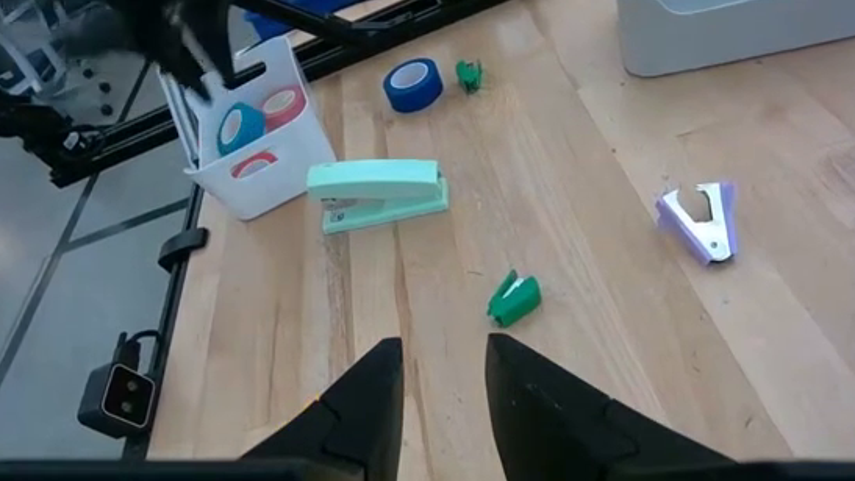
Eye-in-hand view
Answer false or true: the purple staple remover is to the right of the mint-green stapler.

true

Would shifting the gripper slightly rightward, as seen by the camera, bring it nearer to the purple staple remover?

yes

